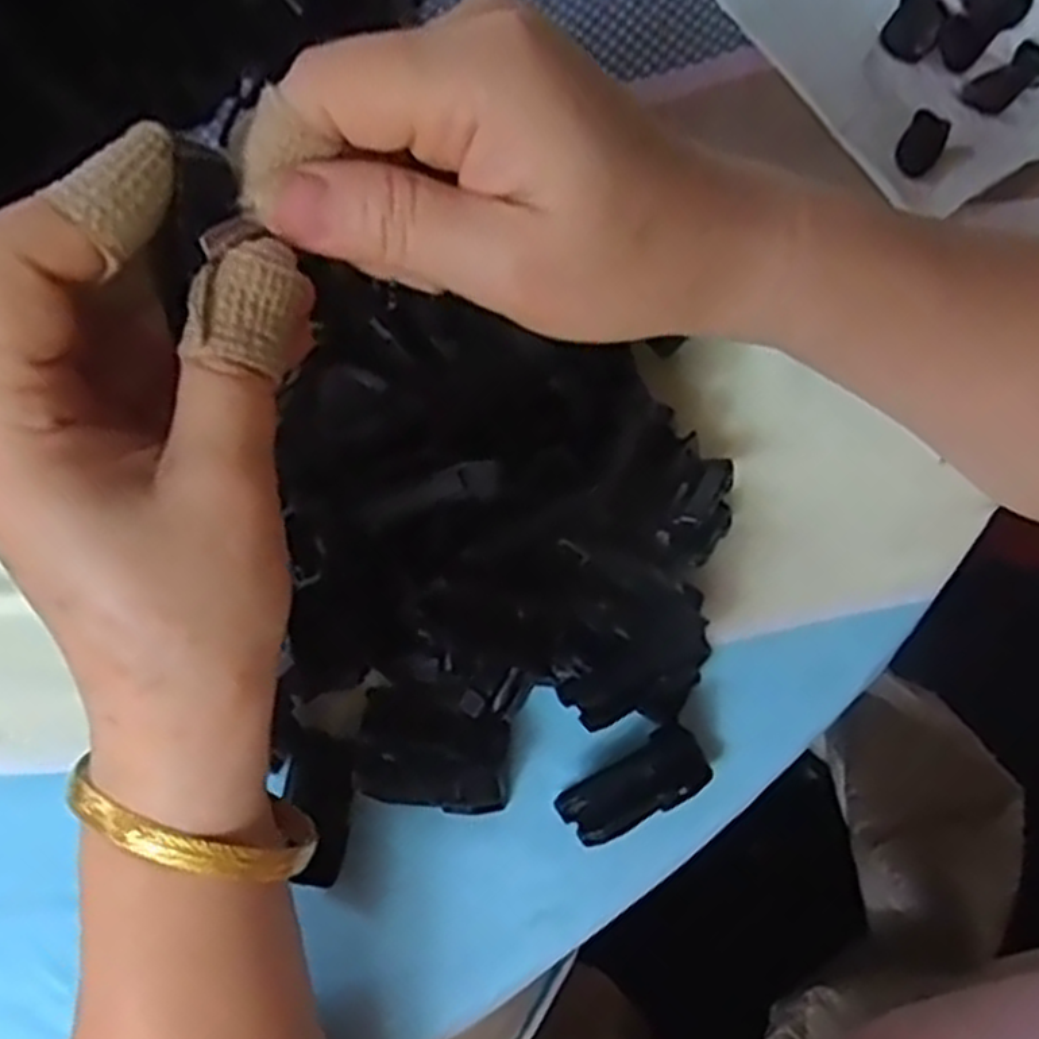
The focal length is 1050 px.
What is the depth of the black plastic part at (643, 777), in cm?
32.5
